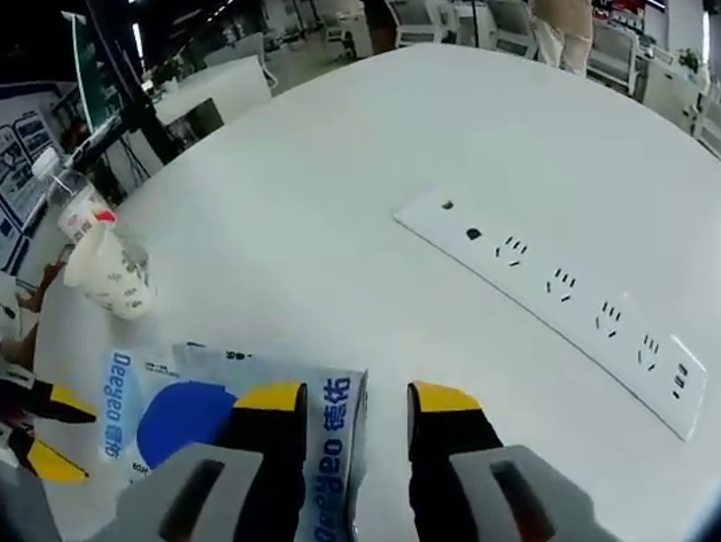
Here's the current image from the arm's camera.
I'm trying to tell which is farther from the camera, the surface at (217, 459) or the white power strip located at (551, 286).
white power strip located at (551, 286)
Give me the depth of the surface at (291, 77). [m] Digits only.
2.914
Would the surface at (511, 44) be more than 0.79 m from the camera in this shot? Reply YES or NO.
YES.
